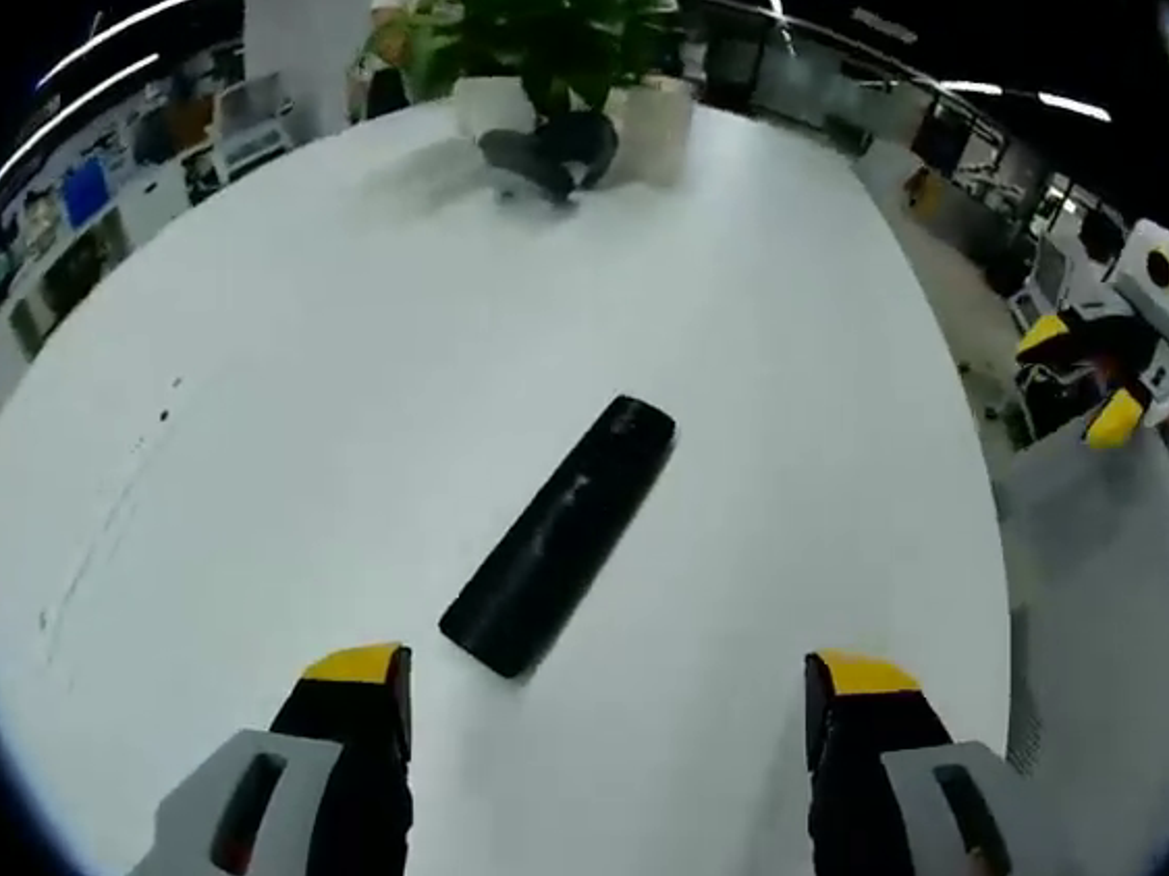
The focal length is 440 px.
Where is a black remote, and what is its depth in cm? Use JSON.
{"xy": [530, 584], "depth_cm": 16.8}
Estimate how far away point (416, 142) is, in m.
0.572
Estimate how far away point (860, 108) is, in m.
3.681
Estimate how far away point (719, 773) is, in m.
0.137
